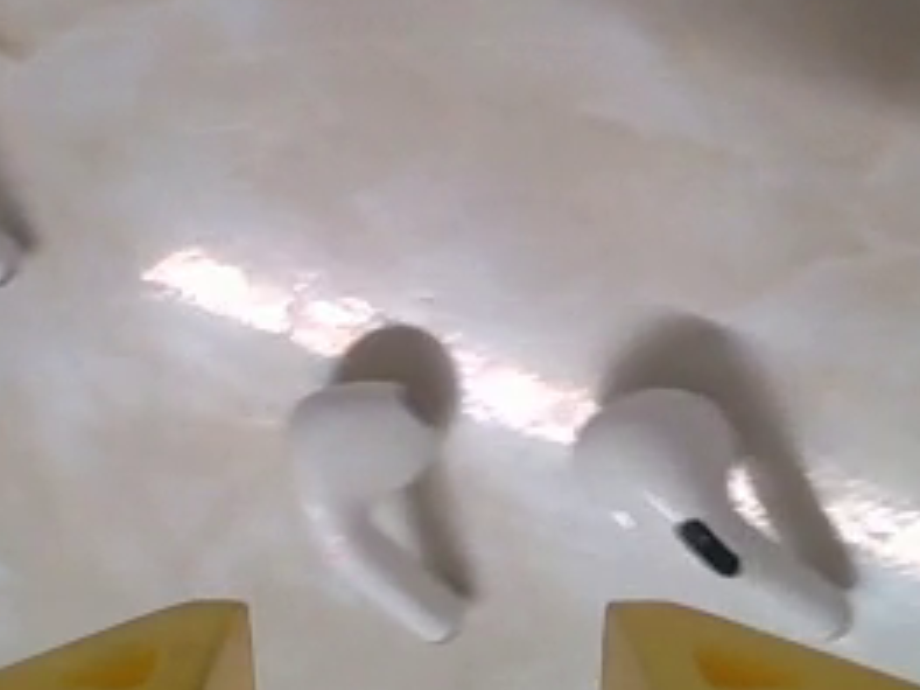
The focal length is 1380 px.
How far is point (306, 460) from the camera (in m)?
0.150
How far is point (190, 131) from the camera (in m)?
0.153
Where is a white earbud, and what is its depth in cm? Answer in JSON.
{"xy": [362, 446], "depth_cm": 14.8}
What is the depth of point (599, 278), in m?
0.141
